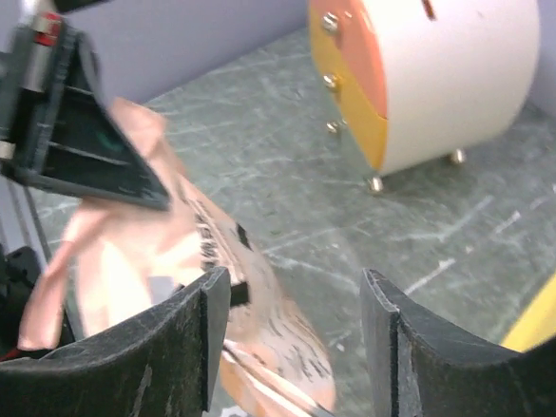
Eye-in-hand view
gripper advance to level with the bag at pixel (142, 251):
0.083 metres
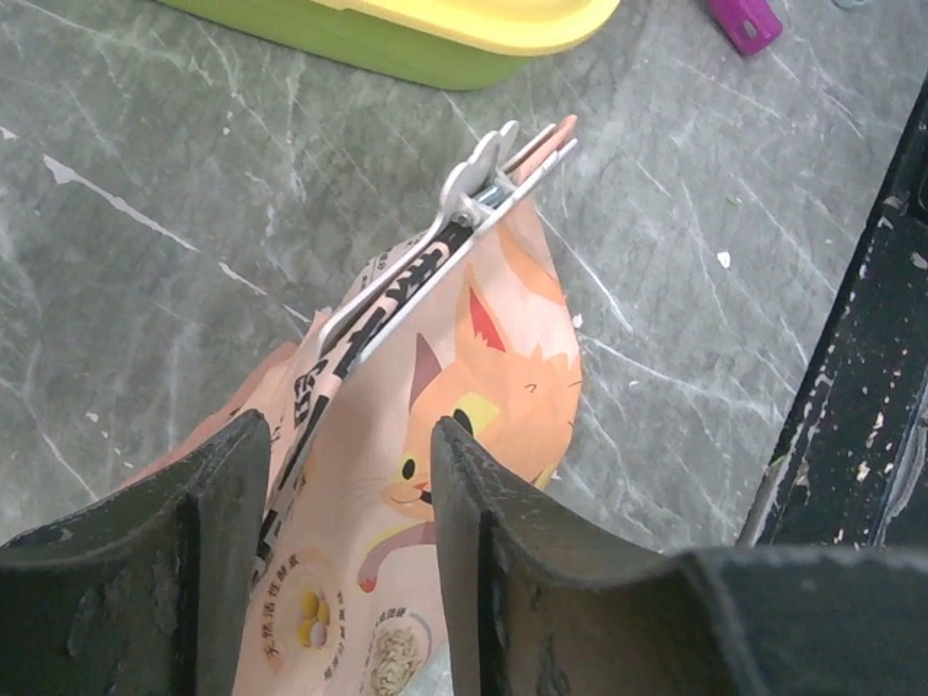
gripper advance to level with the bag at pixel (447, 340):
0.059 metres
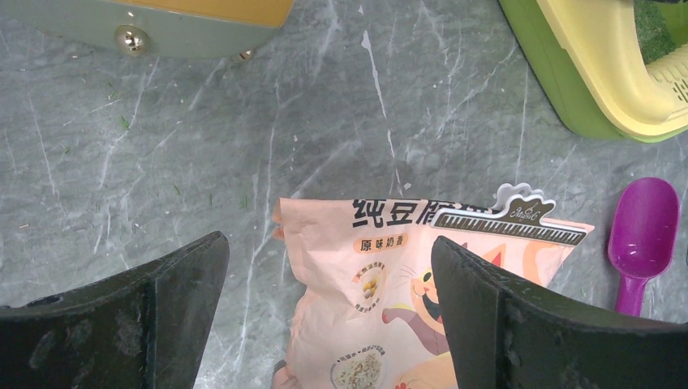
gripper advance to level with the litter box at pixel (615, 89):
0.218 metres
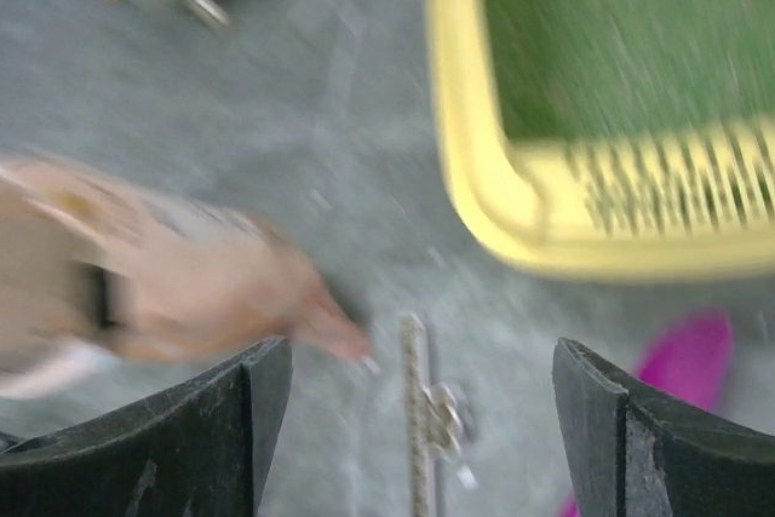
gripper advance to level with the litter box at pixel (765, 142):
0.155 metres
